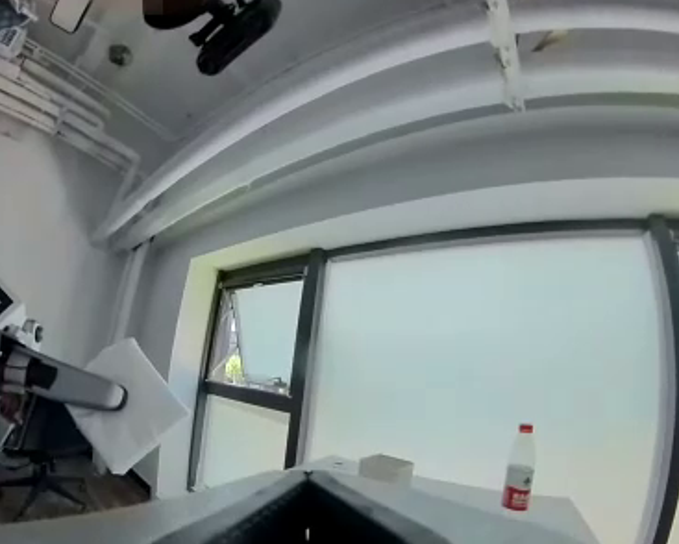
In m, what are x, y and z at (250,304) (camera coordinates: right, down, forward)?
(-0.602, 0.210, 1.828)

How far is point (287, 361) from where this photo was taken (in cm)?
153.3

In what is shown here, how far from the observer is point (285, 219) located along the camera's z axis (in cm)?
147.1

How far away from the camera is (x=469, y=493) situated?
571mm

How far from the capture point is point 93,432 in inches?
6.98

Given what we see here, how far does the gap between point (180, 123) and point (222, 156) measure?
139.3 centimetres

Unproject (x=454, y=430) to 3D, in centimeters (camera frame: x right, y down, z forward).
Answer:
(50.5, 65.0, 103.4)

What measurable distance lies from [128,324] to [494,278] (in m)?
2.54

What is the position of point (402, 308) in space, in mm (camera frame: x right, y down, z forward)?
(310, 171, 1359)

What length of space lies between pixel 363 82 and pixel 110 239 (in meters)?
2.42

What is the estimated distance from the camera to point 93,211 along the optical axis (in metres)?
2.00

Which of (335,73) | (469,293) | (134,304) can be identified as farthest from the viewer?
(134,304)

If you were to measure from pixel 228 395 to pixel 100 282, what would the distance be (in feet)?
5.34

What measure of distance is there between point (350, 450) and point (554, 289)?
46.76 inches

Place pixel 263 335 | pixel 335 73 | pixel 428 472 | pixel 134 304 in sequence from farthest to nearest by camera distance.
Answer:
pixel 134 304 → pixel 263 335 → pixel 428 472 → pixel 335 73

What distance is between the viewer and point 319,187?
56.24 inches

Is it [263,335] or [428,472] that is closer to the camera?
[428,472]

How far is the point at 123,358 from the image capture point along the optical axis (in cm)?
22.3

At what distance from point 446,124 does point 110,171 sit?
280.9 cm

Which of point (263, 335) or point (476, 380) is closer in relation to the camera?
point (476, 380)

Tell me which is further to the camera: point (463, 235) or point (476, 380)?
point (463, 235)

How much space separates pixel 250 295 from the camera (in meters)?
1.86

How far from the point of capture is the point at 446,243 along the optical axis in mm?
1333
